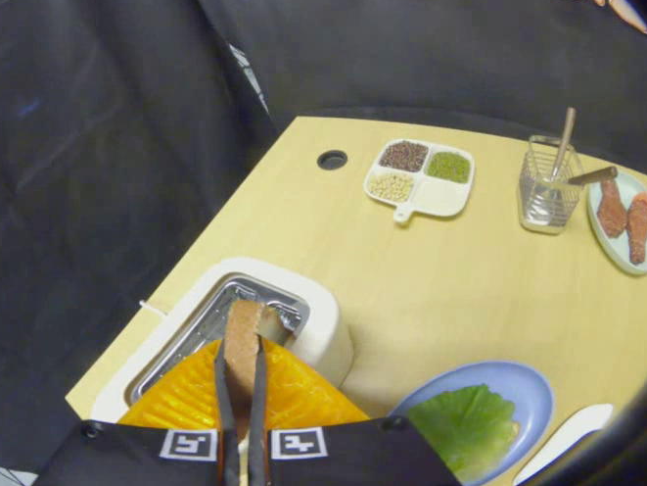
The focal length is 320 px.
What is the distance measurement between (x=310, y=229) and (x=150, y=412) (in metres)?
0.400

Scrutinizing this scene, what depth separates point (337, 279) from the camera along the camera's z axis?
407 millimetres

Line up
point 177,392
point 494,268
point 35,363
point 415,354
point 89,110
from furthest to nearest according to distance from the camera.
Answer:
point 35,363 → point 89,110 → point 494,268 → point 415,354 → point 177,392

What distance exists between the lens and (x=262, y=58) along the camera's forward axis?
0.583 m

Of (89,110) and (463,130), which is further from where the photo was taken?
(463,130)

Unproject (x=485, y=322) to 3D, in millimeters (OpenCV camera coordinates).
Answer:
(197, 108, 334)

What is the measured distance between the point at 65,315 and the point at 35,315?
71 mm

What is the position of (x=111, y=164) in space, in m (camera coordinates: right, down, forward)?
(-0.398, -0.171, 0.496)

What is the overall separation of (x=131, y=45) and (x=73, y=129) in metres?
0.224

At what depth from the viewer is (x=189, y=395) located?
90mm

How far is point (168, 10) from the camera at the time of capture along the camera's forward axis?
16.74 inches

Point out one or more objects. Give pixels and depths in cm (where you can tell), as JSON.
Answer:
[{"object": "blue plate", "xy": [525, 387]}, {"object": "wooden table", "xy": [442, 295], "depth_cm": 36.9}, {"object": "white toaster", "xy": [320, 319], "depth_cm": 19.5}, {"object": "white tray", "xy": [565, 440]}, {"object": "flat green leaf", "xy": [462, 422], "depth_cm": 24.2}]

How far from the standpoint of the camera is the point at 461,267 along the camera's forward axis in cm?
38.5

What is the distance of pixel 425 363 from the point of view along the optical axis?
0.321 meters

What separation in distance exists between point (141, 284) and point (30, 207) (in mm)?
335

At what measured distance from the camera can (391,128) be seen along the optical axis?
585mm

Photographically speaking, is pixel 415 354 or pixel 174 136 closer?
pixel 415 354

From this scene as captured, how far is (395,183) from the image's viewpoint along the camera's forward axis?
1.540 feet
